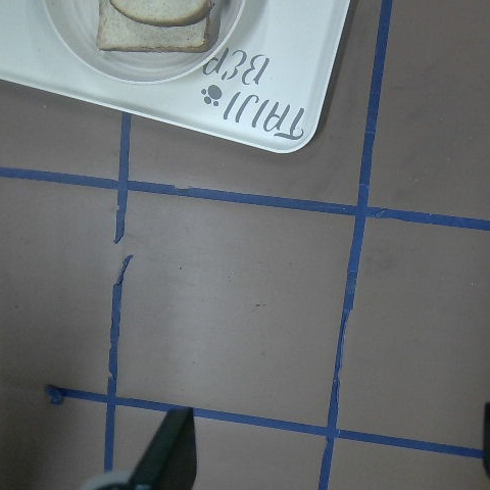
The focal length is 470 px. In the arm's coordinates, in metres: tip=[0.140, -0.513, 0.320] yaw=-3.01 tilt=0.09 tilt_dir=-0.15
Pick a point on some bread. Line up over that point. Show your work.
Bread: at (120, 33)
Going straight down, the gripper lands at: (341, 274)
Gap right in the picture ≈ -0.206 m
Gap up in the picture ≈ 0.237 m
Picture right, in the arm's axes = (cos(yaw), sin(yaw)) = (cos(-3.01), sin(-3.01)) = (-0.991, -0.131)
Picture up, in the arm's axes = (-sin(yaw), cos(yaw)) = (0.131, -0.991)
Move = gap right × picture right + gap up × picture up = -0.206 × (-0.991, -0.131) + 0.237 × (0.131, -0.991) = (0.235, -0.208) m
New position = tip + move = (0.140, -0.513) + (0.235, -0.208) = (0.375, -0.721) m
Distance to move = √(0.235² + (-0.208)²) = 0.314 m
Lined up already (within 0.02 m)? 0.314 ≥ 0.02, so no
